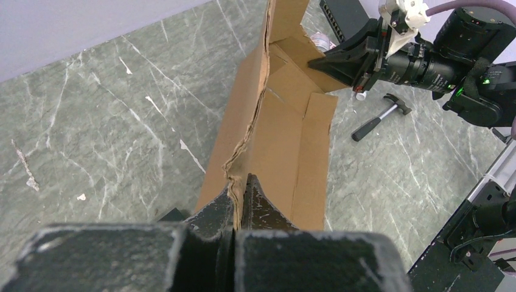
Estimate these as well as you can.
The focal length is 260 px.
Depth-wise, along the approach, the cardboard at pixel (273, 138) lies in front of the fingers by 22 cm.
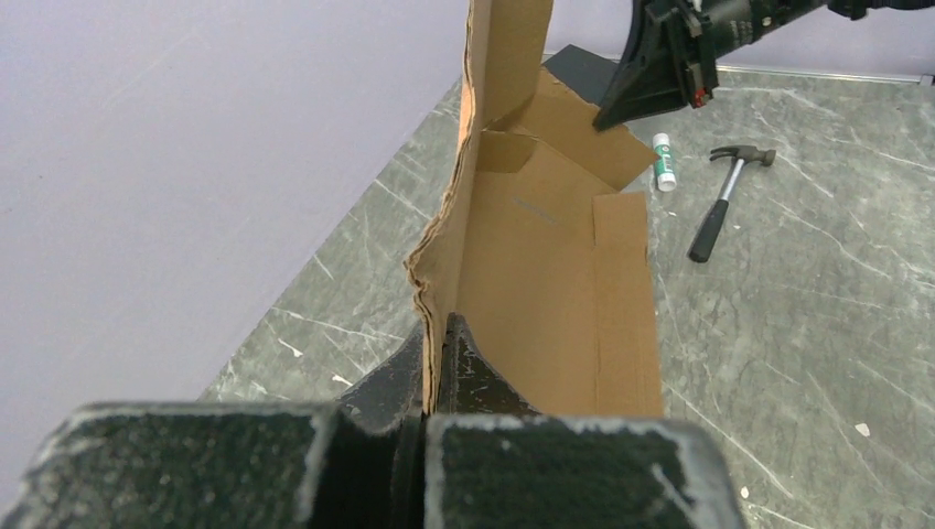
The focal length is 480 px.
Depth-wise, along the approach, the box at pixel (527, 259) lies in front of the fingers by 22 cm.
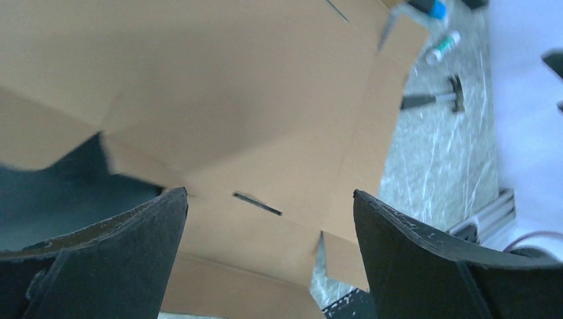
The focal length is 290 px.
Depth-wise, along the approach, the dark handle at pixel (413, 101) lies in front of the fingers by 26 cm.
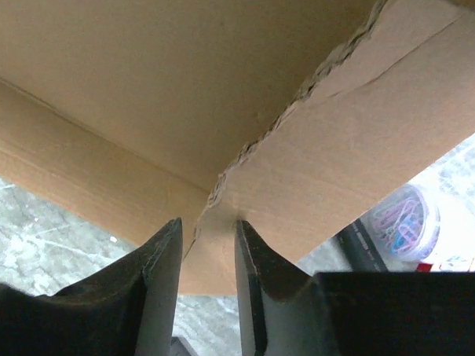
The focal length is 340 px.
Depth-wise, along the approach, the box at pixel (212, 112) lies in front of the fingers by 6 cm.
